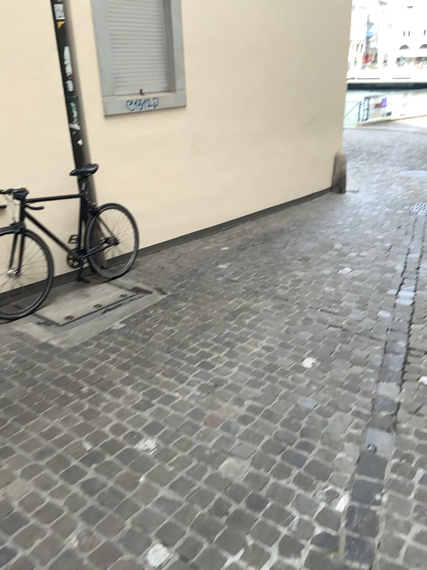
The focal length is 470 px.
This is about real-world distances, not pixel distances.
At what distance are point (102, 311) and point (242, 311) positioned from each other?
3.58 feet

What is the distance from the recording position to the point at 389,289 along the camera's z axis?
4156mm

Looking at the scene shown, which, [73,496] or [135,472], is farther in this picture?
[135,472]

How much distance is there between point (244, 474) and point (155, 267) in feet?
9.34

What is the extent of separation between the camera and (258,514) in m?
1.82

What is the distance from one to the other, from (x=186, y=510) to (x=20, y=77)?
315cm

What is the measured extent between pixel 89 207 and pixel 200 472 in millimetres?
2606

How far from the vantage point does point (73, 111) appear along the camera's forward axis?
388 centimetres

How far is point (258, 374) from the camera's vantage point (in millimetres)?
2789

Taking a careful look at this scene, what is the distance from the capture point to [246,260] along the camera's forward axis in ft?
15.7

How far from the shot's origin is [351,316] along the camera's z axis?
3605 mm

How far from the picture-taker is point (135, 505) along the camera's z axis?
6.07ft

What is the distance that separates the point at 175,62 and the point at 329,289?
2715mm

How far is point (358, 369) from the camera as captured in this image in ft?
9.34

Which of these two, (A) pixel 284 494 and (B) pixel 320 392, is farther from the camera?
(B) pixel 320 392

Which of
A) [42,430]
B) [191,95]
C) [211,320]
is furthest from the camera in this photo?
[191,95]

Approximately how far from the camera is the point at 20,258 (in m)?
3.63

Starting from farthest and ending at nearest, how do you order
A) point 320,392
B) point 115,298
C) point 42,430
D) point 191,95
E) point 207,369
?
point 191,95
point 115,298
point 207,369
point 320,392
point 42,430

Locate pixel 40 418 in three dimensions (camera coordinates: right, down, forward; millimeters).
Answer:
(-868, 703, 2375)

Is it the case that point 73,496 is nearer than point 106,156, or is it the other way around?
point 73,496

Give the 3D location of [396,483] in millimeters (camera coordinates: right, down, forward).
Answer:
(767, 855, 1976)

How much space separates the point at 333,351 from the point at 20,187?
103 inches

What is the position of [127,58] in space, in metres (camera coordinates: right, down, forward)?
(-0.77, -1.98, 4.24)
